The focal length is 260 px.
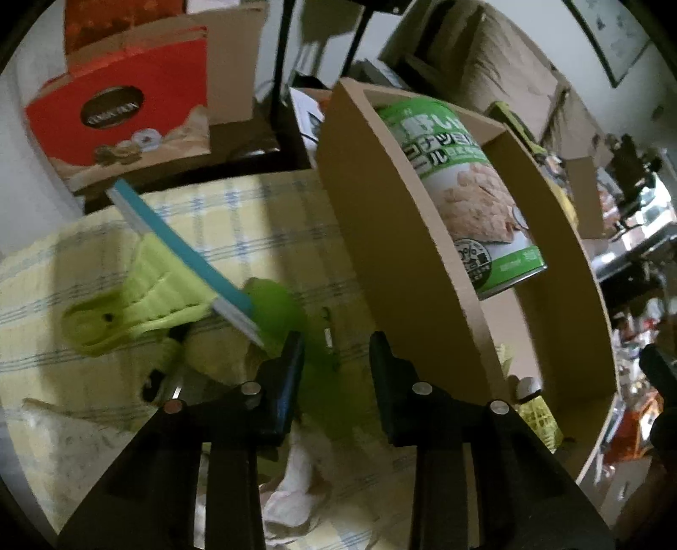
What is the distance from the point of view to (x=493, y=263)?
0.118 m

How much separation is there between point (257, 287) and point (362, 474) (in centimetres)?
14.8

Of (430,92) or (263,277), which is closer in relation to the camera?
(263,277)

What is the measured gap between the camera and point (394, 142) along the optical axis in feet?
0.436

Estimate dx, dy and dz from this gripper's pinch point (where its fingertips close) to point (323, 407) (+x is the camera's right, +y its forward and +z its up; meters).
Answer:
(-0.007, 0.009, -0.044)

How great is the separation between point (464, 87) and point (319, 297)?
2.537 ft

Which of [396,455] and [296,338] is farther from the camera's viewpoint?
[396,455]

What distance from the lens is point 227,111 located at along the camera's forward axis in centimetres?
42.3

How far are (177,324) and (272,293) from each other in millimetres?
67

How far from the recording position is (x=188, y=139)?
364 millimetres

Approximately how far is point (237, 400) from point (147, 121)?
44.4cm

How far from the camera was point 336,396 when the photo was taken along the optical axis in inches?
5.87

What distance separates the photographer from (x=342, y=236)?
0.208m

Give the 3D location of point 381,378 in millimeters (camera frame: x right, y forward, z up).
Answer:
(16, 85, -37)

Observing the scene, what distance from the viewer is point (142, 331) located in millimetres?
124

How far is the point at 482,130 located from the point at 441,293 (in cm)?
24.1

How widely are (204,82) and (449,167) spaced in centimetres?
37.6

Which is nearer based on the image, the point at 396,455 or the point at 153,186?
the point at 396,455

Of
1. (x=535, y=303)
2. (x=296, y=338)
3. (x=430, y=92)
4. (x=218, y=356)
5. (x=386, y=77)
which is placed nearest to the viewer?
(x=296, y=338)

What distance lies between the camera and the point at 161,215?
16.8cm

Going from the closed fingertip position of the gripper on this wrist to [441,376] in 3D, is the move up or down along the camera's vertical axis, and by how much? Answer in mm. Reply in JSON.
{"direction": "down", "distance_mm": 20}

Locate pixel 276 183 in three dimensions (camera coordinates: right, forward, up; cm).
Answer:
(-5.1, 21.0, 7.7)

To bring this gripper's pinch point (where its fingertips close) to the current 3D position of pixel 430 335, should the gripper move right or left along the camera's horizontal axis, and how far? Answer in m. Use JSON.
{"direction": "right", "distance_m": 0.049}

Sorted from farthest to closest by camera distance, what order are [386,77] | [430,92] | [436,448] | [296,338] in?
1. [386,77]
2. [430,92]
3. [296,338]
4. [436,448]

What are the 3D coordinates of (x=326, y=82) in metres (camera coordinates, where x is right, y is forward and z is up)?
(-0.037, 0.775, 0.701)

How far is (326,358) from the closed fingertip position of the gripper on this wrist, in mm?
34

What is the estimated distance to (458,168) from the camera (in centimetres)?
13.5
